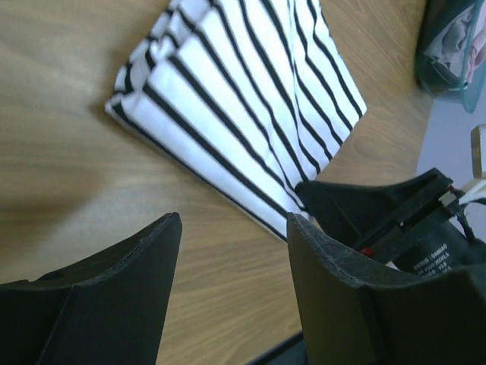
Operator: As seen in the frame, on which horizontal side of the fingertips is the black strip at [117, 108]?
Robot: left
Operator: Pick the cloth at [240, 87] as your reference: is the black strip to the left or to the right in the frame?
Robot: left
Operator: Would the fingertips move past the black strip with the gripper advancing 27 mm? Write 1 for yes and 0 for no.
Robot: 0
